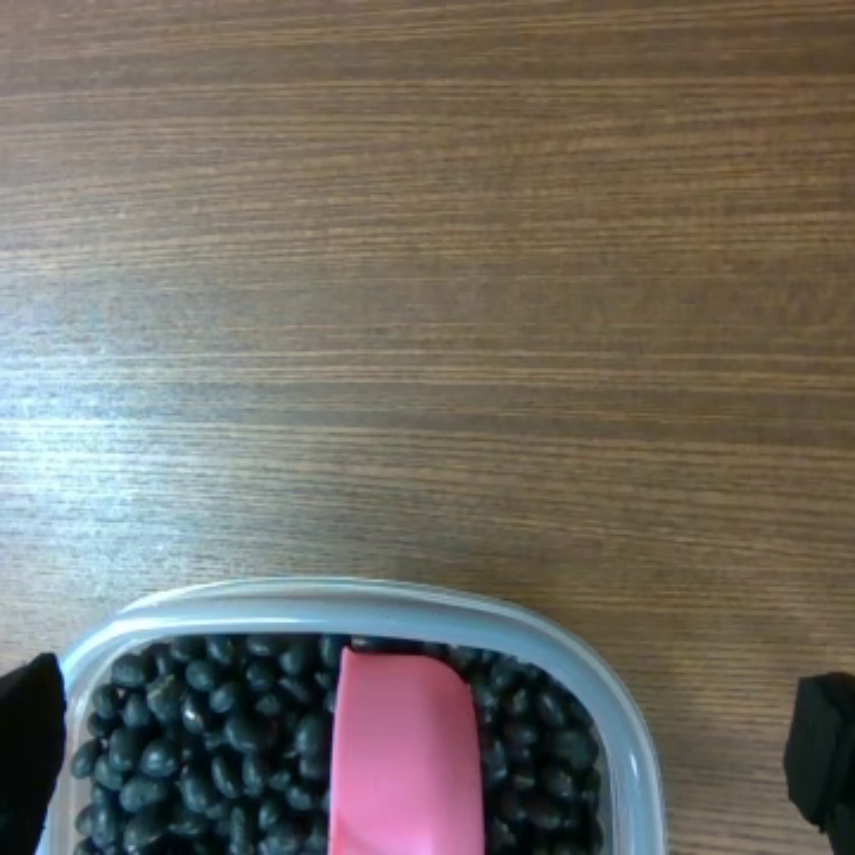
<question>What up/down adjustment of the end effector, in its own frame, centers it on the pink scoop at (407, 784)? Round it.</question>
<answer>Down: 3 inches</answer>
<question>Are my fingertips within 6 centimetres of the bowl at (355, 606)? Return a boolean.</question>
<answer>False</answer>
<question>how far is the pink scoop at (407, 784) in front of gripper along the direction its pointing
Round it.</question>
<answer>2 inches</answer>
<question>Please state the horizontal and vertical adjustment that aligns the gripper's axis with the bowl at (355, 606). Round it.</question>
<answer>Left: 1 inch / down: 2 inches</answer>
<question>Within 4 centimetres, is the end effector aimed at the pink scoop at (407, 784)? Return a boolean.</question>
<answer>False</answer>
